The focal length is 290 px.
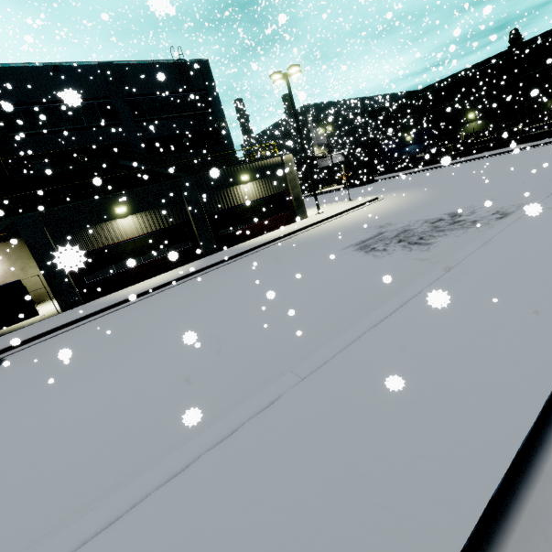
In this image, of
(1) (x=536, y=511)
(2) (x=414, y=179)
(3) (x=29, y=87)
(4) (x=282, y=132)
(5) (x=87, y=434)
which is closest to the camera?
(1) (x=536, y=511)

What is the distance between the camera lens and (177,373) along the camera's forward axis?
636 centimetres

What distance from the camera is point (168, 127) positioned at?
80.5 feet

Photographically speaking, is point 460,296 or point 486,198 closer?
point 460,296

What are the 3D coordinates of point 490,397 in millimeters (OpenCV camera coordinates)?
(2399, 1359, 3277)

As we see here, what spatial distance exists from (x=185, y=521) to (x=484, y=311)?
5064 mm

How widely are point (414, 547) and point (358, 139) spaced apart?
66137 mm

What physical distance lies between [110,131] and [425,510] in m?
27.5

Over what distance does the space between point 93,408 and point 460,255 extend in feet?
29.2

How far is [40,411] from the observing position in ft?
21.4

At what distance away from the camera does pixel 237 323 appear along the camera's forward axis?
7951mm

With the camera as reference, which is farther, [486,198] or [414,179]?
[414,179]

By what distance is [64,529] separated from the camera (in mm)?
3235

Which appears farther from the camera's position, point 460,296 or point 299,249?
point 299,249

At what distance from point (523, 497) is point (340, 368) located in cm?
229

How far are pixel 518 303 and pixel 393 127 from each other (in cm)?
5546

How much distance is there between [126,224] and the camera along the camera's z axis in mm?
16422

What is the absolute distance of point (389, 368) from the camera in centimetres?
420

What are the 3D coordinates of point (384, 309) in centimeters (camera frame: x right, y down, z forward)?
(214, 66, 573)

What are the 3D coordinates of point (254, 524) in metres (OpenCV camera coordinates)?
(-0.20, 2.30, 2.76)

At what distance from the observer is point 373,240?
1200 centimetres

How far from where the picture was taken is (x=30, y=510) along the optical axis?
4.01 m

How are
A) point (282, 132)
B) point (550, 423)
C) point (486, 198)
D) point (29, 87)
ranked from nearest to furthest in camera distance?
point (550, 423) → point (486, 198) → point (29, 87) → point (282, 132)
